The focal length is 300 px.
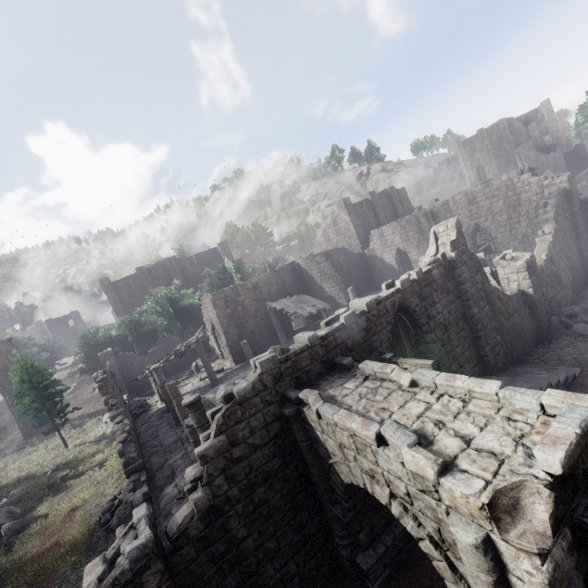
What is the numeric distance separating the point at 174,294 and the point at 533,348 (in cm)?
3604

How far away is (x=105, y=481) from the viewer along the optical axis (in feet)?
54.8

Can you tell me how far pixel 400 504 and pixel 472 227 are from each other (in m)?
26.7

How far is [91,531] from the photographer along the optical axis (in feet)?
41.8

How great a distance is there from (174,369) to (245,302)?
12799 mm

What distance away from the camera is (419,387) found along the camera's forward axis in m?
6.11

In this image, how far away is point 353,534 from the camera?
7617 millimetres

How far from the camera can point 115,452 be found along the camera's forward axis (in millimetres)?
18085

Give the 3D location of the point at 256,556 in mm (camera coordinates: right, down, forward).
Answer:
(-898, 6196, 6987)

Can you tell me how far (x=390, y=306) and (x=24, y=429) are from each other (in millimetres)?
38151

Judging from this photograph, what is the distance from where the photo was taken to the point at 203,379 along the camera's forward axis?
26635mm

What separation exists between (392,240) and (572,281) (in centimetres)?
1614

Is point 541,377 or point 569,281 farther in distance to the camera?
point 569,281

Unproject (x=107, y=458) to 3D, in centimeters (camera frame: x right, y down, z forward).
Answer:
(-1212, 1073, 1927)

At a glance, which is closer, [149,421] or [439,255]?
[439,255]

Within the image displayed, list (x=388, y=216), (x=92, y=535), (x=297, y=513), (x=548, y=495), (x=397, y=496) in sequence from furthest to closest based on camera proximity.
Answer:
(x=388, y=216) > (x=92, y=535) > (x=297, y=513) > (x=397, y=496) > (x=548, y=495)

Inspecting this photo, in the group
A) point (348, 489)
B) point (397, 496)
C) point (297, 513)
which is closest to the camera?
point (397, 496)

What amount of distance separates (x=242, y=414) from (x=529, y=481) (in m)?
5.57

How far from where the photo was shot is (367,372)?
24.7ft

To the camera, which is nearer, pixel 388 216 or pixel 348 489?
pixel 348 489

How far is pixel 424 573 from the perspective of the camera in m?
7.26

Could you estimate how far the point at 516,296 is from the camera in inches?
587

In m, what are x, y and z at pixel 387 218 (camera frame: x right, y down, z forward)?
(12.83, -10.30, 40.73)
